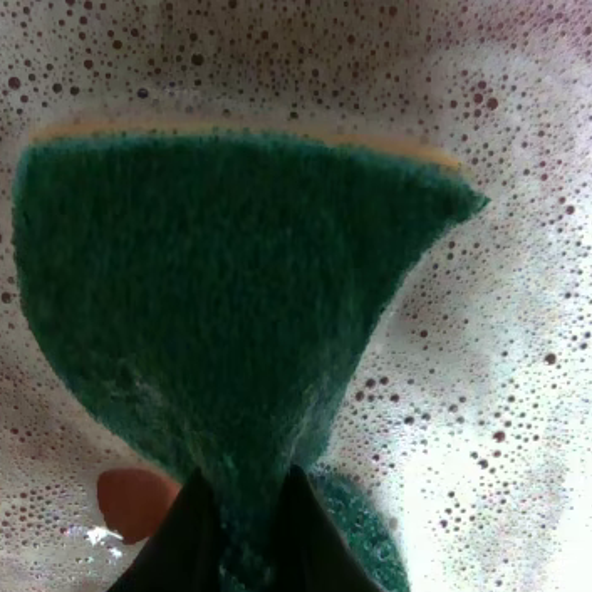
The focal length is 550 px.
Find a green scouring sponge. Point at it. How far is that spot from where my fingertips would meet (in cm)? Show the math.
Where the fingertips would meet: pixel (243, 495), depth ≈ 9.5 cm
Green scouring sponge: pixel (218, 245), depth ≈ 7.8 cm
Forward = object depth - fingertip depth = 7.8 - 9.5 = -1.7 cm
Right of the fingertips ≈ -0.3 cm
Down from the fingertips ≈ -4.2 cm
Straight-line distance = √(forward² + right² + down²) = √((-1.7)² + (-0.3)² + (-4.2)²) = 4.5 cm
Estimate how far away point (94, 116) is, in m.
0.085
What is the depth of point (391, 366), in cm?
9.8
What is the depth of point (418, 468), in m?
0.104
